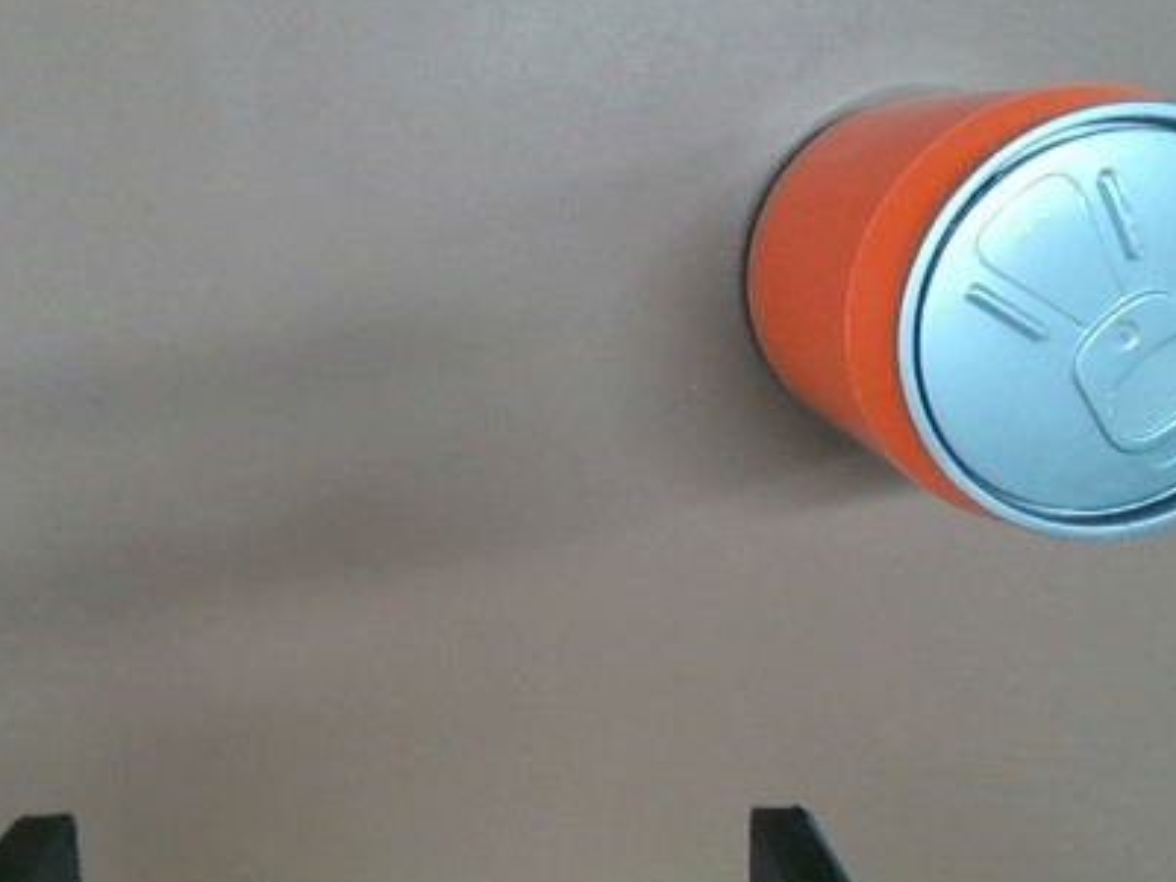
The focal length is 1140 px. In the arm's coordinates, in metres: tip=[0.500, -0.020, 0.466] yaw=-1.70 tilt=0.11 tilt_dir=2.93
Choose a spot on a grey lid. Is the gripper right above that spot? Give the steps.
Grey lid: at (1121, 289)
Where the gripper would land: (471, 333)
Error right in the picture ≈ 0.246 m
Error up in the picture ≈ 0.044 m
Picture right, in the arm's axes = (cos(yaw), sin(yaw)) = (cos(-1.70), sin(-1.70)) = (-0.129, -0.992)
Picture up, in the arm's axes = (-sin(yaw), cos(yaw)) = (0.992, -0.129)
Move = error right · picture right + error up · picture up = 0.246 · (-0.129, -0.992) + 0.044 · (0.992, -0.129) = (0.012, -0.250) m
Goal = tip + move = (0.500, -0.020) + (0.012, -0.250) = (0.512, -0.270) m
Distance to move = √(0.012² + (-0.250)²) = 0.250 m
Lined up (within 0.02 m)? 0.250 ≥ 0.02, so no
